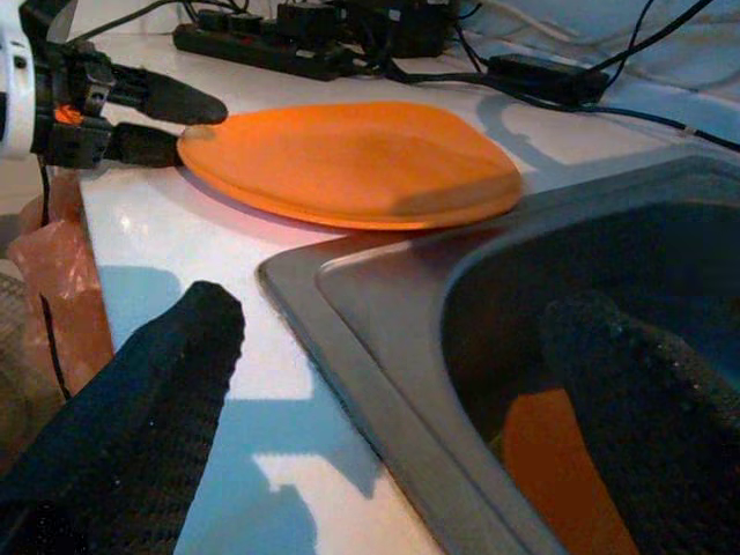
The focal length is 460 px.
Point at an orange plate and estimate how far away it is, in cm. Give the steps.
Position in the image: (376, 164)
Edge pixels: (187, 165), (513, 165)
Size in pixels = 513 - 187 = 326 px
Real size: about 22.4 cm
Depth = focal length * real size / size in pixels = 460 * 22.4 / 326 = 31.6 cm
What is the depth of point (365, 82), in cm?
55.7
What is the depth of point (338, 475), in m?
0.15
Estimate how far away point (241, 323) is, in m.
0.10
